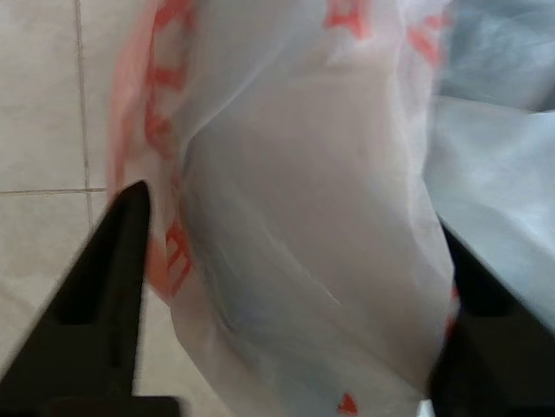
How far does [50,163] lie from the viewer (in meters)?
0.33

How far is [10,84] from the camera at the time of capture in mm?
299

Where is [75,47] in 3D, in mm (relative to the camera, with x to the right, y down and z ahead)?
(-152, -122, 310)

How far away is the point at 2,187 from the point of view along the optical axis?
12.44 inches

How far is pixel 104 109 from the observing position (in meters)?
0.33

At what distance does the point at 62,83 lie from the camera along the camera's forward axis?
313 mm

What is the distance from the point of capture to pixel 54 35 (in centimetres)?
30.3

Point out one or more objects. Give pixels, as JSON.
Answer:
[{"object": "new bag", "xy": [300, 219]}]

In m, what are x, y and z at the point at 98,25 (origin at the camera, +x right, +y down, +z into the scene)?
(-0.135, -0.139, 0.313)

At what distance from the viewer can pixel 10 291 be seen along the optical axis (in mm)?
339

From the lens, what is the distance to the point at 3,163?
1.020ft
